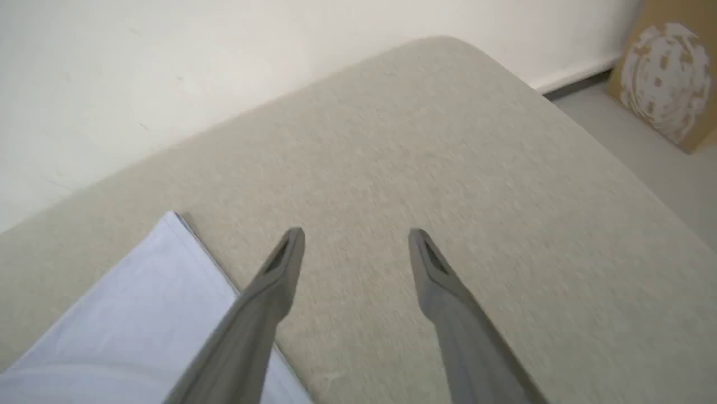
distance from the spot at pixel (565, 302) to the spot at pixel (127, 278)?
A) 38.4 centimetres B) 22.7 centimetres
A)
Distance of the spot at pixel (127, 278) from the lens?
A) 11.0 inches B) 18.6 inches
A)
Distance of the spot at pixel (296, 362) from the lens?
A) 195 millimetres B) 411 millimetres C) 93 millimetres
A)
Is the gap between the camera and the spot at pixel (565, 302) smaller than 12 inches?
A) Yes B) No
A)
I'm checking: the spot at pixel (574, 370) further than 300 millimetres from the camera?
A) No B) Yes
A)
